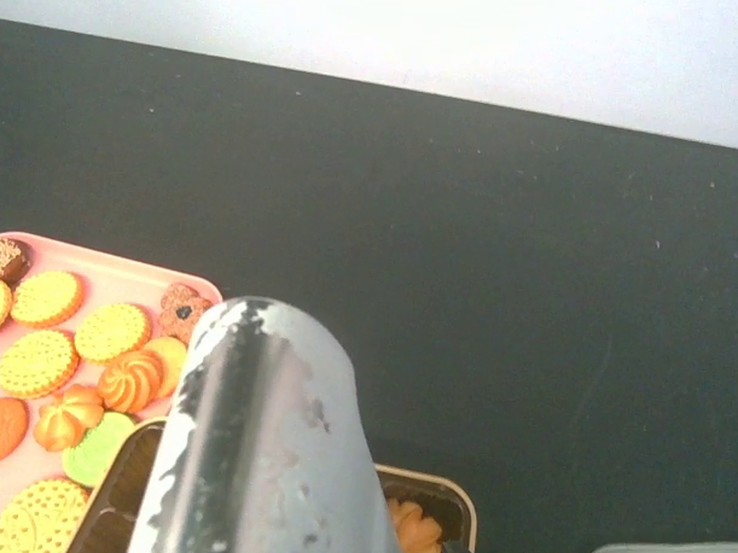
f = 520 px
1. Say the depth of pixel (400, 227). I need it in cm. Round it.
Its depth is about 44 centimeters.
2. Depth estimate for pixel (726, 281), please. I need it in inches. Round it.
16 inches from the camera.
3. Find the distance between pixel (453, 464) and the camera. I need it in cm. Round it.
31 centimeters from the camera.
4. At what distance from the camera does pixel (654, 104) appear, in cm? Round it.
Maybe 54 centimeters.
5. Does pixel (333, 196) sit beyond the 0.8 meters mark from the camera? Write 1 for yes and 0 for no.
0
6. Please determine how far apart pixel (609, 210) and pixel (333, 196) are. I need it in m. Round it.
Around 0.24 meters.
